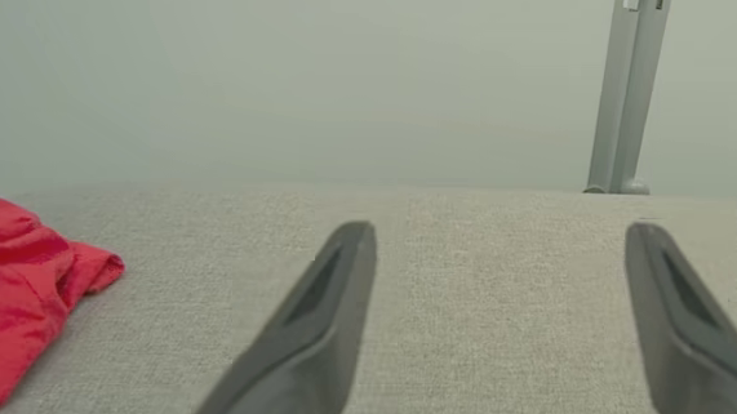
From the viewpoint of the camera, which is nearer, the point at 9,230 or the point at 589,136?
the point at 9,230

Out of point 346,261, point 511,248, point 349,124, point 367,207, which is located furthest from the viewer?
point 349,124

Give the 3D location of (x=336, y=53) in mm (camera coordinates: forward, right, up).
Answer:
(763, -36, 182)

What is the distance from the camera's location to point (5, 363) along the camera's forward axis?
1.002 feet

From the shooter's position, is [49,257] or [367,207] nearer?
[49,257]

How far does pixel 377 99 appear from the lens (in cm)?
78.2

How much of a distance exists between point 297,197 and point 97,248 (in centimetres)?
14.0

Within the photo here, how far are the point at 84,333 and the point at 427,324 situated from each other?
0.568ft

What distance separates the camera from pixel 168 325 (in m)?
0.344

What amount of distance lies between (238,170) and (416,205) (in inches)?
16.93

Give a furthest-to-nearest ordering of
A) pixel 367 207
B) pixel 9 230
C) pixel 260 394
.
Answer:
pixel 367 207
pixel 9 230
pixel 260 394

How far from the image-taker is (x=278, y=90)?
79.1cm

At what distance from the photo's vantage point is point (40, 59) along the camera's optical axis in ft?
2.648

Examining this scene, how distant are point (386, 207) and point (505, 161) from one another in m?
0.379

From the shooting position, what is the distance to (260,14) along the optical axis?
2.474 ft

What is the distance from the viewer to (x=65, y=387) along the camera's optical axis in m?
0.309

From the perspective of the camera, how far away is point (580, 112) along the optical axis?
2.489ft

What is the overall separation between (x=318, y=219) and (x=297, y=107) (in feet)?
1.241

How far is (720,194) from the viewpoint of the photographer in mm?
796

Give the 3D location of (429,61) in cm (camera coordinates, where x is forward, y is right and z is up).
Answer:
(75.3, 7.3, 17.5)

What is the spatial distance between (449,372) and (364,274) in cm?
21.5

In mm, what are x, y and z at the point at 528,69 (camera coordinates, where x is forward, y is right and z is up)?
(743, 193, 168)
